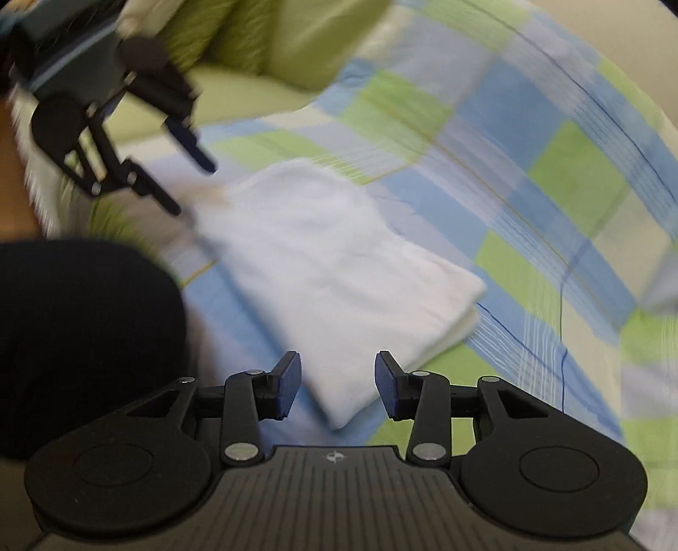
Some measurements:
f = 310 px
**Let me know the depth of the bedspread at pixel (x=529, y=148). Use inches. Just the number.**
16.8

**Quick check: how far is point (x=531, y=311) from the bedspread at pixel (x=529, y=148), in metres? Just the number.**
0.292

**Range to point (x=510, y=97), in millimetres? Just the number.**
400

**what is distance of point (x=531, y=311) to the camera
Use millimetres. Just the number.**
353

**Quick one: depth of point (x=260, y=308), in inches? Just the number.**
8.2

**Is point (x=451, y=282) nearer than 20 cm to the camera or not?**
no

